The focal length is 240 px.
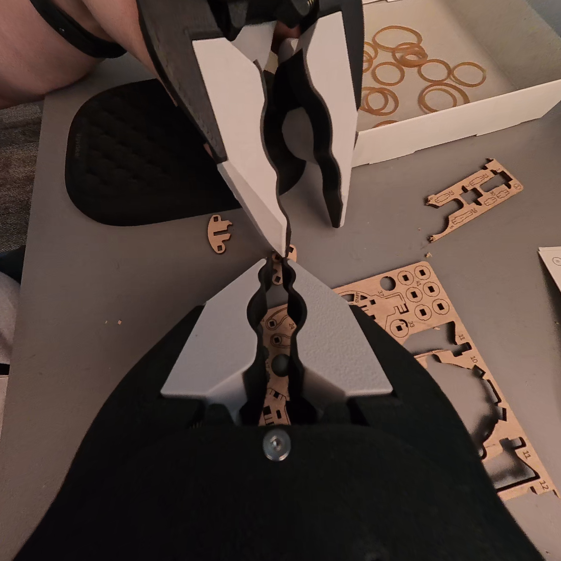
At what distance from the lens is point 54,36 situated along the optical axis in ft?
0.589

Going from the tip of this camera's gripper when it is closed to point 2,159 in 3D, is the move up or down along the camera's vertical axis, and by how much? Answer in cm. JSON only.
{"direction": "up", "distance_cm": 55.5}

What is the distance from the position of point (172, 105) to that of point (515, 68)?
0.932ft

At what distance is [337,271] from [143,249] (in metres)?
0.140

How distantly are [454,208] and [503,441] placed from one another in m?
0.148

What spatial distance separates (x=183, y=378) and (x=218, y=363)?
0.010 meters

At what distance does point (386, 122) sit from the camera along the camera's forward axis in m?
0.193

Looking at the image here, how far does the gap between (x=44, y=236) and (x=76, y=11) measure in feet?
0.486

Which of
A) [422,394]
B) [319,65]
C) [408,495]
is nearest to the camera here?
[408,495]

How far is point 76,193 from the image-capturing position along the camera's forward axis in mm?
167

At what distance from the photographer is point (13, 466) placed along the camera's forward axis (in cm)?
13.5

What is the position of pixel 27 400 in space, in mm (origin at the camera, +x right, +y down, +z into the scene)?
(-156, 74, 145)

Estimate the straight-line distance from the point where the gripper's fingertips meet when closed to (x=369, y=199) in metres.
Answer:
0.086

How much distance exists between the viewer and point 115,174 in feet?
0.551

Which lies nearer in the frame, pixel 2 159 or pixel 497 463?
pixel 497 463

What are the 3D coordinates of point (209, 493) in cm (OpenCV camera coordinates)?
(-1.3, 3.9, 4.3)

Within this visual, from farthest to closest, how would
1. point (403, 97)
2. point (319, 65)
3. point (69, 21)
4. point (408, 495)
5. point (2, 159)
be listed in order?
point (2, 159) → point (403, 97) → point (69, 21) → point (319, 65) → point (408, 495)

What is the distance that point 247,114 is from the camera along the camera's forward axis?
0.338 ft

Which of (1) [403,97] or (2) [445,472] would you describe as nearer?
(2) [445,472]

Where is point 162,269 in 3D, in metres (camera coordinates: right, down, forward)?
(-0.083, -0.008, 0.166)

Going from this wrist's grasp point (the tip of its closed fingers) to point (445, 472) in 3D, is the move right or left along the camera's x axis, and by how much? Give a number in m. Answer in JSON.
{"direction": "right", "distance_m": 0.036}

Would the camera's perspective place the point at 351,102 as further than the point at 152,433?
Yes

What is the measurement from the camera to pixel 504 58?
202mm

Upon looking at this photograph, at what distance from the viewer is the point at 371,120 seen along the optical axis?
196 millimetres

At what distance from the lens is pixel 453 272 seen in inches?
6.24

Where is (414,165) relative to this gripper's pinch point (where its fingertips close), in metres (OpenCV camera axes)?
(0.106, -0.076, 0.030)

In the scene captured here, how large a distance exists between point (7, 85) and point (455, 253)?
398 millimetres
